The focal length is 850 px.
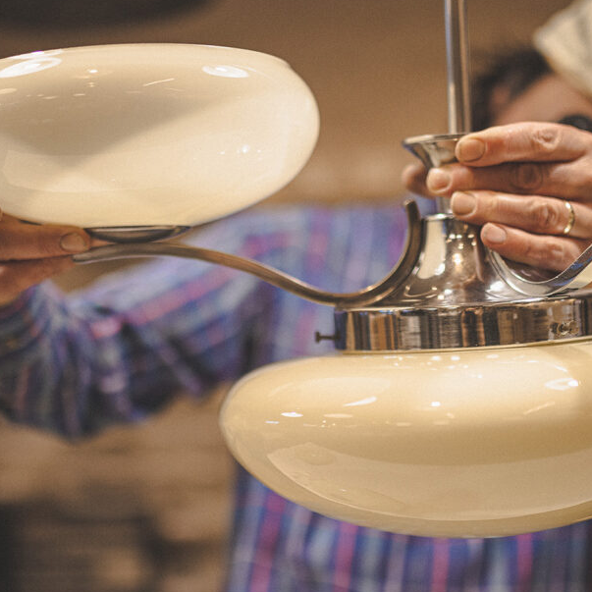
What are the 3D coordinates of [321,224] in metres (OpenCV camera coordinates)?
(0.03, -0.10, 1.16)

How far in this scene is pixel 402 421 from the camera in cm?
27

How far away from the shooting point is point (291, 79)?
29 cm

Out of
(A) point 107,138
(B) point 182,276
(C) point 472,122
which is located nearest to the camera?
(A) point 107,138

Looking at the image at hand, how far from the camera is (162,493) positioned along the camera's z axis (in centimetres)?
221

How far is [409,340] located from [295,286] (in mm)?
53

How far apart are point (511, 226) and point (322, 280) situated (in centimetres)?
80

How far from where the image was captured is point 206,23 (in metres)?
2.28

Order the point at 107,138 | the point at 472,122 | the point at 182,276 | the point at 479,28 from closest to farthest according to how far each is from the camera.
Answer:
the point at 107,138
the point at 472,122
the point at 182,276
the point at 479,28

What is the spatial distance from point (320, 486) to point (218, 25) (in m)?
2.14

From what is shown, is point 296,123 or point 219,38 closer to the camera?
point 296,123

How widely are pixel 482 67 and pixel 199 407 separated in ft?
4.67

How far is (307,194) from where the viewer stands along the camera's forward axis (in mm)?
2239

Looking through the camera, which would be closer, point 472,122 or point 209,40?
point 472,122

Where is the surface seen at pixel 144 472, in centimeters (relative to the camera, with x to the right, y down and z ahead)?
(-40, 46, 222)

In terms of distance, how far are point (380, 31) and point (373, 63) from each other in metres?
0.08

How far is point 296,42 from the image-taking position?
2260 millimetres

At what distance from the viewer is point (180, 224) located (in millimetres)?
327

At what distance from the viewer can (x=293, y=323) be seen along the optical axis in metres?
1.07

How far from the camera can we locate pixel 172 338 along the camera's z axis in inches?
40.6

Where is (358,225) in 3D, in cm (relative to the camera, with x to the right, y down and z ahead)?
(8, -9, 115)

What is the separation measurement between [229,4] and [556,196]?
6.86 ft

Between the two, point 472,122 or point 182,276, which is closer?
point 472,122
